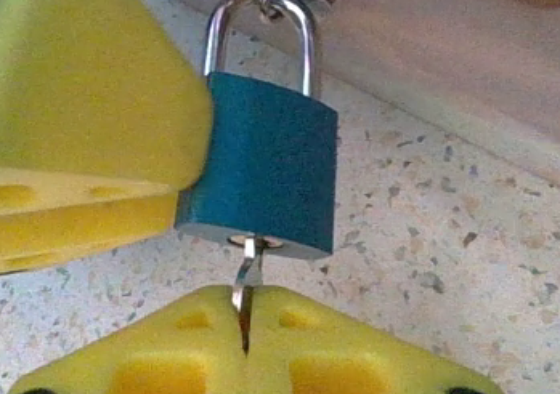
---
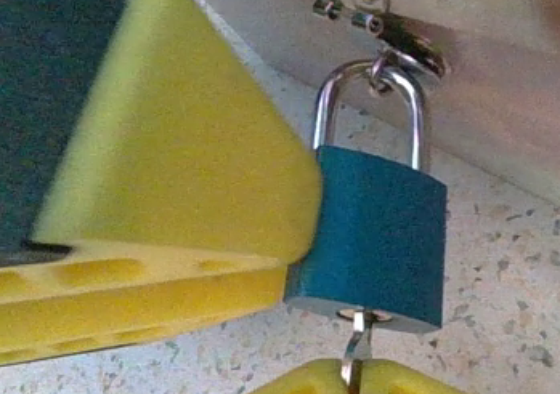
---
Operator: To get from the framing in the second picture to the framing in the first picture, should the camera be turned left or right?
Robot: Right.
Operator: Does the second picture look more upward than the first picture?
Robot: Yes.
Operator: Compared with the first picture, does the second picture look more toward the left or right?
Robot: Left.
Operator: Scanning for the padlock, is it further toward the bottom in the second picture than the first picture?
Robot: Yes.
